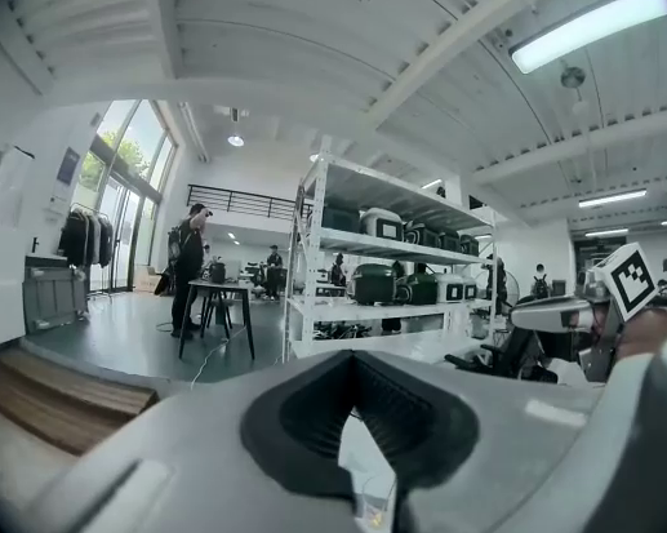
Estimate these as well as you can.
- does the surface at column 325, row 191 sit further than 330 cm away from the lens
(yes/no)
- no
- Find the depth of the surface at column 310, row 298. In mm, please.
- around 939 mm
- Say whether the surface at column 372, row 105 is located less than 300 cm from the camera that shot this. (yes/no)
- yes
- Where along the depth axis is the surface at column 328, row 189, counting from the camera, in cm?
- around 136.1 cm
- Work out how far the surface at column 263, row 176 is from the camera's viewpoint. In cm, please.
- around 627.1 cm
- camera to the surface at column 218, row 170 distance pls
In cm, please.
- around 580.3 cm
